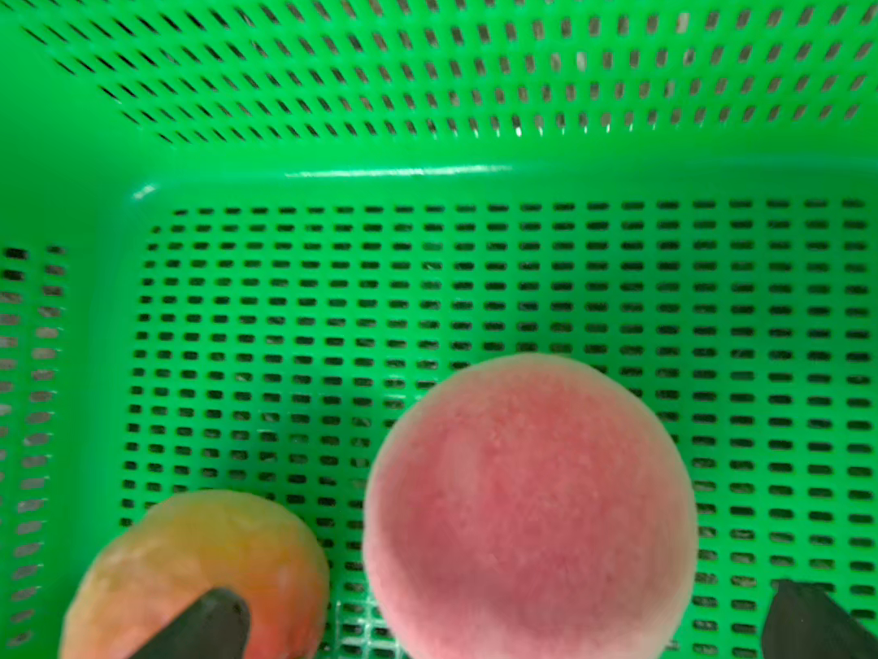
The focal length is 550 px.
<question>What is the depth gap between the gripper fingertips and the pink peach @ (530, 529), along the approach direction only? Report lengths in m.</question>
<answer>0.016</answer>
